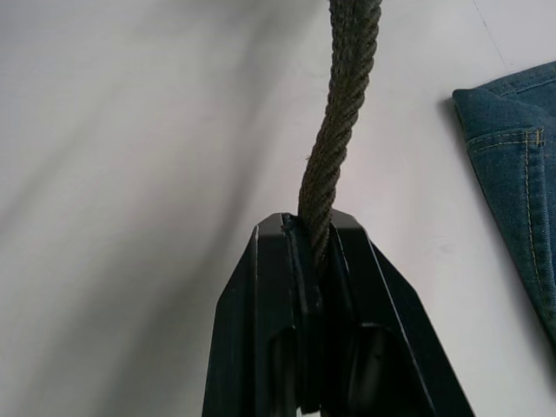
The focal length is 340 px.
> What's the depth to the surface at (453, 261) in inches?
That's 7 inches.
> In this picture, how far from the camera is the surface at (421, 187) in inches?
About 8 inches from the camera.
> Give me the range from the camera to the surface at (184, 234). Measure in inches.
About 7 inches from the camera.
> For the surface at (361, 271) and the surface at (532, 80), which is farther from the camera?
The surface at (532, 80), it's more distant.
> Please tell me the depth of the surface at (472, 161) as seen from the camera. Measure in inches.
Looks like 9 inches.
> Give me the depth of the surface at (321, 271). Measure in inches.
It's about 3 inches away.
